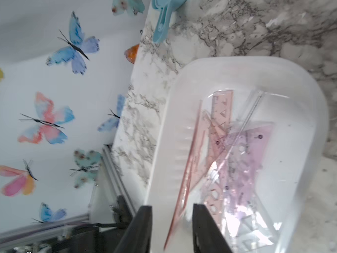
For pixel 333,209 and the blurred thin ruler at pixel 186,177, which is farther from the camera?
the blurred thin ruler at pixel 186,177
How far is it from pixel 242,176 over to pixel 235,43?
6.3 inches
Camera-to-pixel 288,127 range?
6.6 inches
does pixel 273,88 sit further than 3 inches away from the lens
yes
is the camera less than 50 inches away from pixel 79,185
yes
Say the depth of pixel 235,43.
8.7 inches
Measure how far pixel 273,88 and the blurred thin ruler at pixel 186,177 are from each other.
6.4 inches
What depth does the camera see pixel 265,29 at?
7.6 inches
